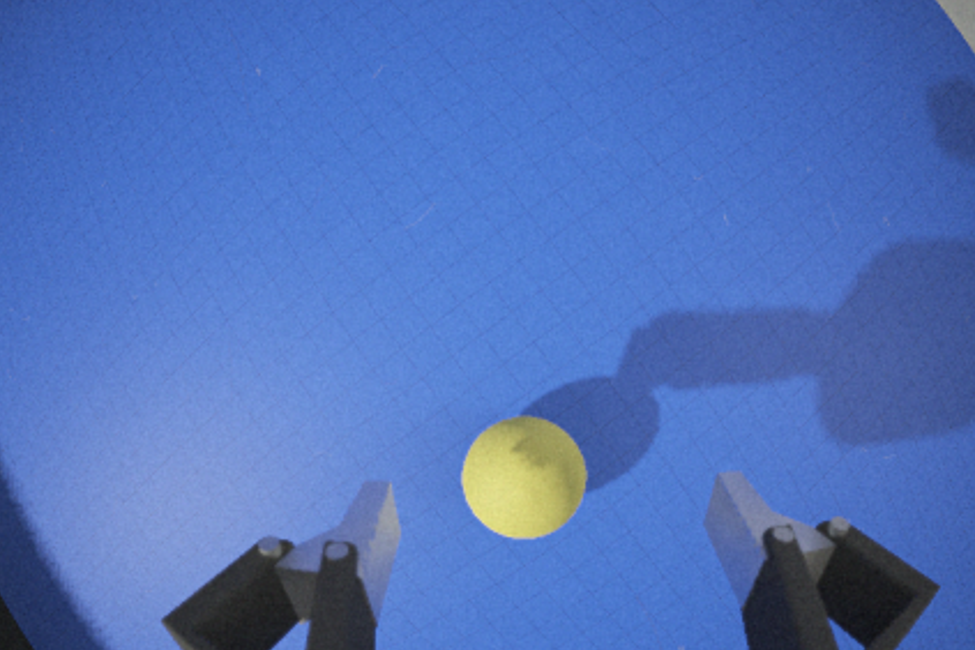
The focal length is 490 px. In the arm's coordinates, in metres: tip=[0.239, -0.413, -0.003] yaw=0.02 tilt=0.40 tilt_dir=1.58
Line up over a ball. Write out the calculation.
Ball: pixel (524, 478)
Spot straight below the gripper: (547, 475)
Gap right in the image ~ -0.007 m
Gap up in the image ~ -0.001 m
Image right, in the arm's axes = (cos(yaw), sin(yaw)) = (cos(0.02), sin(0.02)) = (1.000, 0.020)
Image up, in the arm's axes = (-sin(yaw), cos(yaw)) = (-0.020, 1.000)
Move = gap right * image right + gap up * image up = -0.007 * (1.000, 0.020) + (-0.001) * (-0.020, 1.000) = (-0.007, -0.001) m
Goal = tip + move = (0.239, -0.413) + (-0.007, -0.001) = (0.232, -0.414) m
Length of the move = sqrt((-0.007)**2 + (-0.001)**2) = 0.007 m
Lined up before moving (within 0.02 m)? 0.007 < 0.02, so yes
